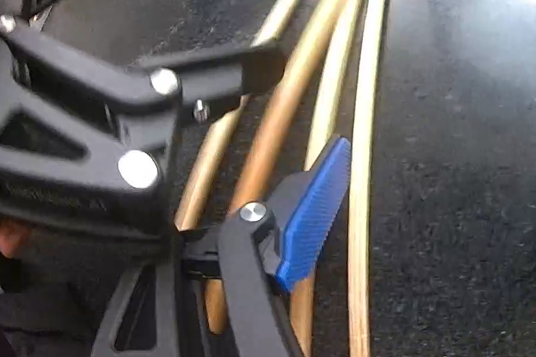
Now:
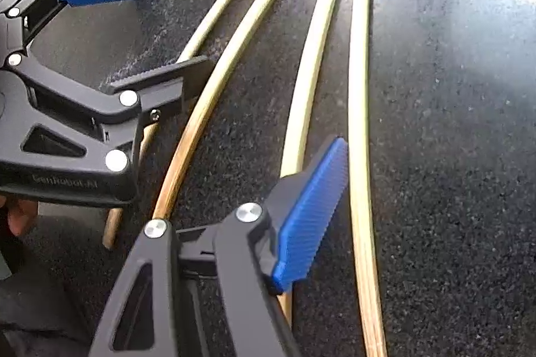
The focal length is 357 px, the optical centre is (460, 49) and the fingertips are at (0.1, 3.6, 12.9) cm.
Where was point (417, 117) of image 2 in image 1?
[422, 116]
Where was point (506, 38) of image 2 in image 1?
[514, 37]
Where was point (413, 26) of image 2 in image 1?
[425, 25]
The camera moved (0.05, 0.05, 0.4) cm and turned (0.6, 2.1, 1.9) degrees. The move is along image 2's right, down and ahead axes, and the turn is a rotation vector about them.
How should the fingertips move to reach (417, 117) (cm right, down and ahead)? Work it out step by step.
In image 1: (422, 116)
Lens distortion: small
Without the rotation = (422, 116) rotated by (-0.6, -2.1, -1.9) degrees = (411, 122)
Parallax in x = 411 - 417 = -6 px, too small to triangulate
Depth by eye: about 12.7 cm
Right of the camera = (x - centre x) * depth / focal length = (417 - 460) * 12.7 / 357 = -1.5 cm
Down from the camera = (y - centre y) * depth / focal length = (117 - 49) * 12.7 / 357 = 2.4 cm
From the fingertips = (right, down, depth) - fingertips = (-1.5, 2.4, 12.7) - (0.1, 3.6, 12.9) = (-1.6, -1.2, -0.2) cm
Between the fingers? maybe
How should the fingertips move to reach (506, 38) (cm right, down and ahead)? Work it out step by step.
In image 1: (514, 37)
Lens distortion: small
Without the rotation = (514, 37) rotated by (-0.6, -2.1, -1.9) degrees = (500, 39)
Parallax in x = 500 - 506 = -6 px, too small to triangulate
Depth by eye: about 14.0 cm
Right of the camera = (x - centre x) * depth / focal length = (506 - 460) * 14.0 / 357 = 1.8 cm
Down from the camera = (y - centre y) * depth / focal length = (38 - 49) * 14.0 / 357 = -0.4 cm
From the fingertips = (right, down, depth) - fingertips = (1.8, -0.4, 14.0) - (0.1, 3.6, 12.9) = (1.7, -4.0, 1.1) cm
Between the fingers? no
